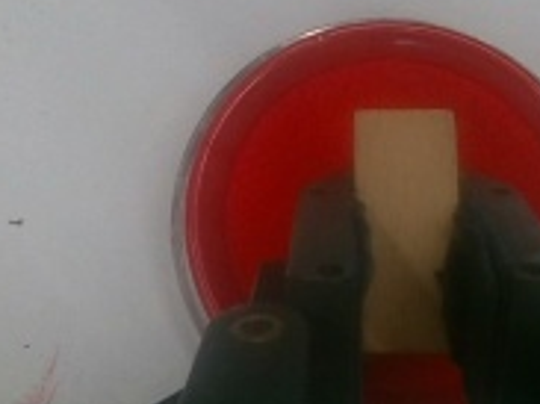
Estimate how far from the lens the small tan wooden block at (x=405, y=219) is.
I'd say 3.7 in.

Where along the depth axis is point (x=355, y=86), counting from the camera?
Approximately 4.7 in.

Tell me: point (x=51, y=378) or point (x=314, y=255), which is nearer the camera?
The nearer one is point (x=314, y=255).

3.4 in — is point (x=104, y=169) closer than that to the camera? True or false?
False

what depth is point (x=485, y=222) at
About 3.3 in from the camera.

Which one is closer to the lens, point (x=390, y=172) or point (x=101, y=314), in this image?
Pretty sure it's point (x=390, y=172).

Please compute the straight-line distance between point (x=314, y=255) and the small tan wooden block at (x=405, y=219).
Roughly 0.8 in.

